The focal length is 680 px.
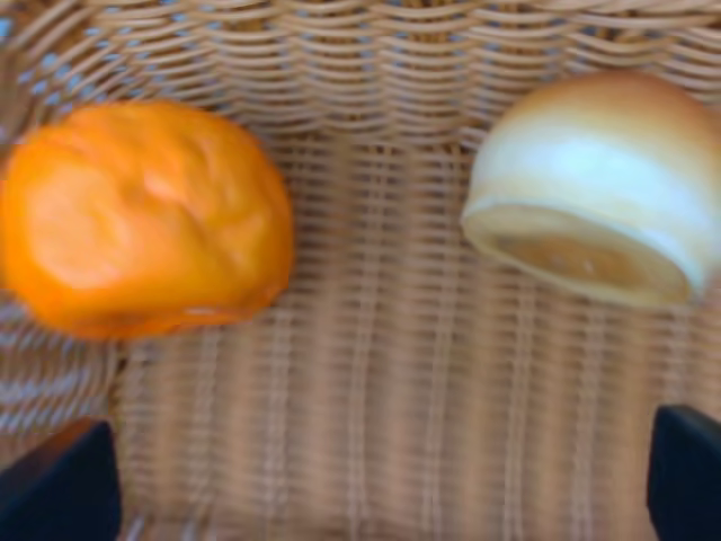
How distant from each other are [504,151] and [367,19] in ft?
0.167

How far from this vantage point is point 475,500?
21.8cm

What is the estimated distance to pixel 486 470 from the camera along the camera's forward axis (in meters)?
0.219

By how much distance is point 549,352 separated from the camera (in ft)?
0.725

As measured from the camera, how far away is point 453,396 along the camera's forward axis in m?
0.221

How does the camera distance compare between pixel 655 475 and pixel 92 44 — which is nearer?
pixel 655 475

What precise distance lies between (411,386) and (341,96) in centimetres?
9.5

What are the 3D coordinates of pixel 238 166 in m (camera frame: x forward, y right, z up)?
(0.166, -0.029, 0.027)

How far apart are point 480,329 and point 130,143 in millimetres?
122

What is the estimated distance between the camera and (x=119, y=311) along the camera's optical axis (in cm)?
16.7

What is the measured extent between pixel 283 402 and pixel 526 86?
0.405 ft

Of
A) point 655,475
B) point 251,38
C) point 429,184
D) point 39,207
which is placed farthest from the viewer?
point 429,184

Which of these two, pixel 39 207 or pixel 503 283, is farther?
pixel 503 283

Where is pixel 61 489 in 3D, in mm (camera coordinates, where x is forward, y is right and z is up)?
(100, -43, -31)

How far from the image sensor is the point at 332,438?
221 millimetres

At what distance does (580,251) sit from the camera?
0.178 m

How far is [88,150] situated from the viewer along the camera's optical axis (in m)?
0.164

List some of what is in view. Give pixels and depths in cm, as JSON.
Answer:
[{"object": "orange-tan basket", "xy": [372, 373], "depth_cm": 22.3}, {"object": "pale peach", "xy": [597, 186], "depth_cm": 16.2}]
